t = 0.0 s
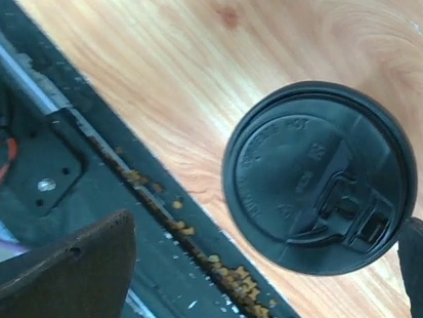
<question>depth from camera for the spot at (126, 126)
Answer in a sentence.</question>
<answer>The distance from the camera to the spot at (126, 126) is 37.9 centimeters.</answer>
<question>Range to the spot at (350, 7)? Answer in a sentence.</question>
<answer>Relative to the camera, the spot at (350, 7) sits at a depth of 27.7 centimeters.</answer>
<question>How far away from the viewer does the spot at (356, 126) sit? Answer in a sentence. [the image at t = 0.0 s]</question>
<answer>The depth at the spot at (356, 126) is 17.5 centimeters.</answer>
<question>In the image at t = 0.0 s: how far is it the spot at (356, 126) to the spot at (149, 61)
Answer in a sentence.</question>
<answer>From the spot at (356, 126) to the spot at (149, 61) it is 20.4 centimeters.</answer>
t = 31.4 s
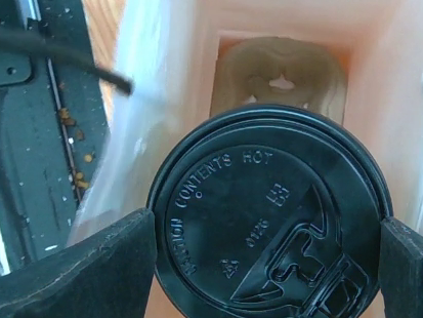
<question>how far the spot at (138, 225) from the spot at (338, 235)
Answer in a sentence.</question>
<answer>The real-world distance between the spot at (138, 225) and the spot at (338, 235) is approximately 6.2 centimeters.</answer>
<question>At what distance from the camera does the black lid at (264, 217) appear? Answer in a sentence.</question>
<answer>The black lid at (264, 217) lies at roughly 14.2 centimeters from the camera.</answer>
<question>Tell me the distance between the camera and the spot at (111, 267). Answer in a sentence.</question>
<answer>In camera coordinates, the spot at (111, 267) has a depth of 11.5 centimeters.</answer>
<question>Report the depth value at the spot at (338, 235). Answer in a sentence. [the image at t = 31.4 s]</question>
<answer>The estimated depth of the spot at (338, 235) from the camera is 13.7 centimeters.</answer>
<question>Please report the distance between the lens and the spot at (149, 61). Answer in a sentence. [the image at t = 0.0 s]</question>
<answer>The camera is separated from the spot at (149, 61) by 34.0 centimeters.</answer>
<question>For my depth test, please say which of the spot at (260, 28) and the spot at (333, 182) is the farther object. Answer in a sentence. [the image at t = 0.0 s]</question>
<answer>Of the spot at (260, 28) and the spot at (333, 182), the one farther from the camera is the spot at (260, 28).</answer>
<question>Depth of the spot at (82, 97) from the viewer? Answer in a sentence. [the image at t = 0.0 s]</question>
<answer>Looking through the camera, the spot at (82, 97) is about 39.2 centimeters away.</answer>
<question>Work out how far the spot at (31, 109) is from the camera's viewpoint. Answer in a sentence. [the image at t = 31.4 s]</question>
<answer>Relative to the camera, the spot at (31, 109) sits at a depth of 39.3 centimeters.</answer>
